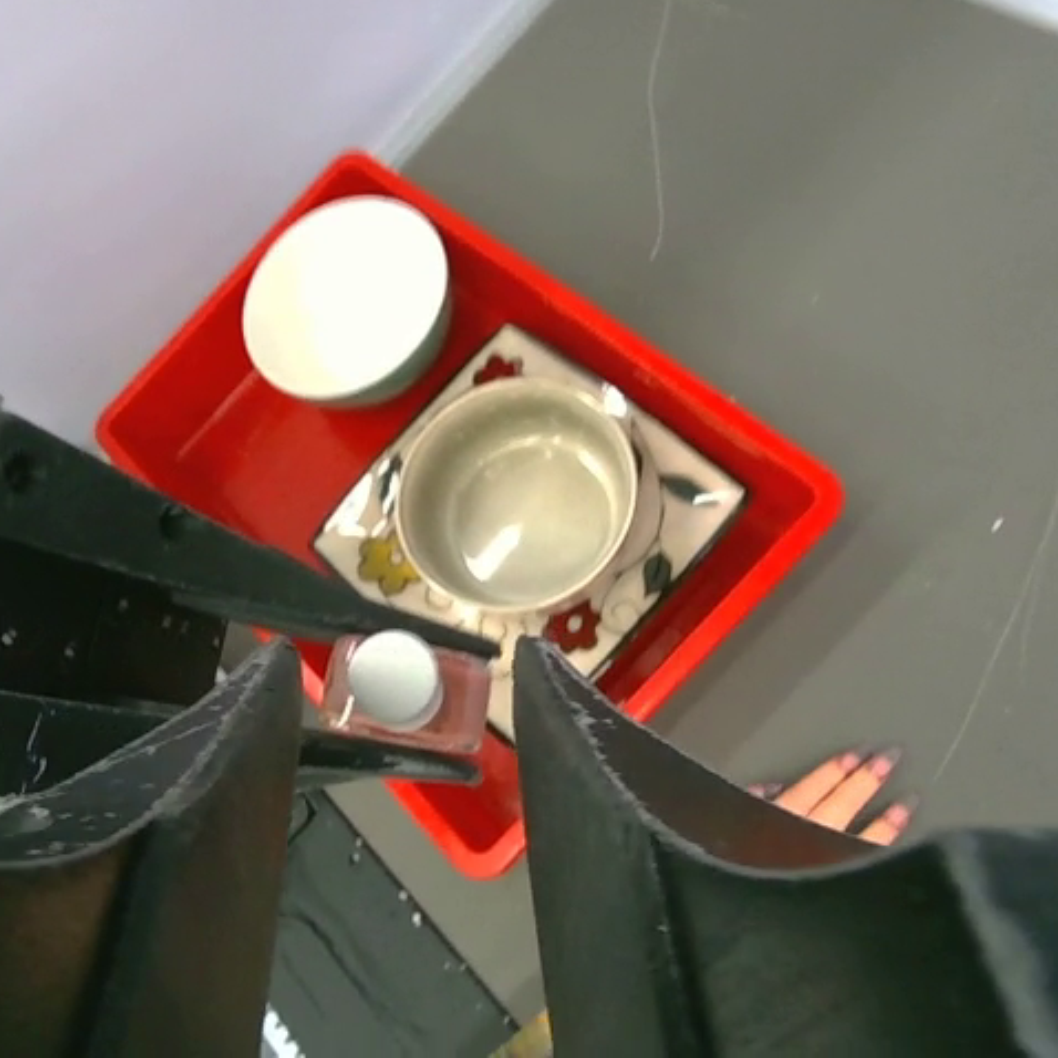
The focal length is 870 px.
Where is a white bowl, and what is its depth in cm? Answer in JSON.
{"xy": [348, 293], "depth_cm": 61.2}
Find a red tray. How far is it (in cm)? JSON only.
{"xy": [264, 461], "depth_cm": 67.4}
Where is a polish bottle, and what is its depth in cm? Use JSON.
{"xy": [401, 691], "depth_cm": 17.7}
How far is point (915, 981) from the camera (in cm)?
3.4
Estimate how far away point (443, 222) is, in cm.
59.5
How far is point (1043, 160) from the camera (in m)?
0.546
